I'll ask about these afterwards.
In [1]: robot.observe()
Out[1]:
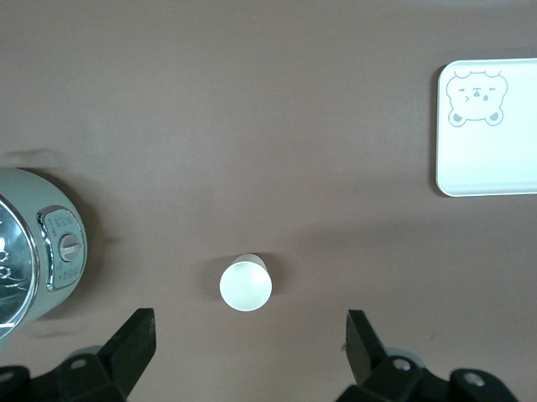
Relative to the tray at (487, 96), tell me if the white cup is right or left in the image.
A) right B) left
B

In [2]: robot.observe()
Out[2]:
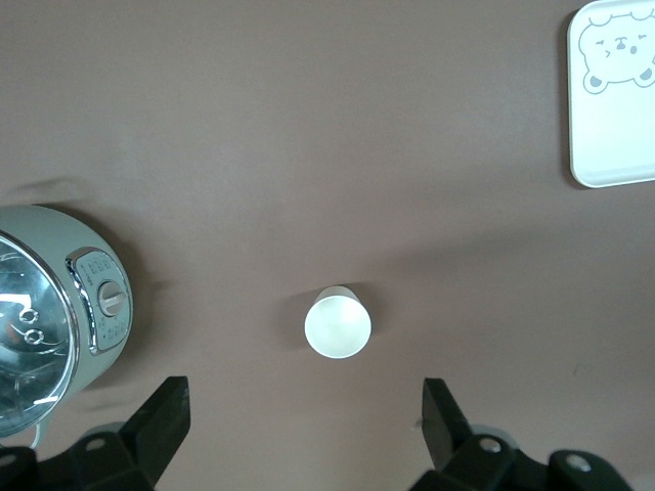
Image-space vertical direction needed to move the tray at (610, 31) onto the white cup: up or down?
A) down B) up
A

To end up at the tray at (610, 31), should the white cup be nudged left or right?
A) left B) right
B

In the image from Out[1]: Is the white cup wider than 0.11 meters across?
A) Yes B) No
B

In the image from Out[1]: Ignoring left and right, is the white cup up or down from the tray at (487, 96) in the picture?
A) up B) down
B

